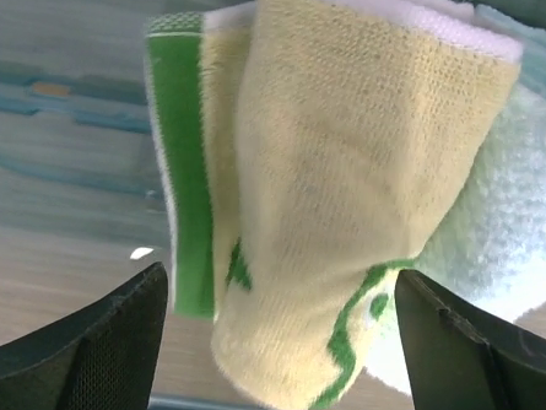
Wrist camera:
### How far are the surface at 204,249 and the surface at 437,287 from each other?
~78 millimeters

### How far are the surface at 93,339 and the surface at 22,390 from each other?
~24 millimeters

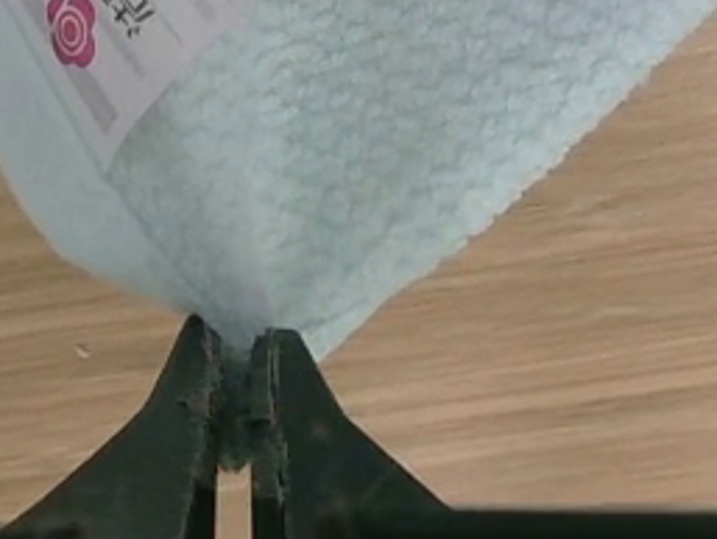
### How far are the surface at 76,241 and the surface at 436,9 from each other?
~64 millimeters

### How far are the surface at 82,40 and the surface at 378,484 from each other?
~86 millimeters

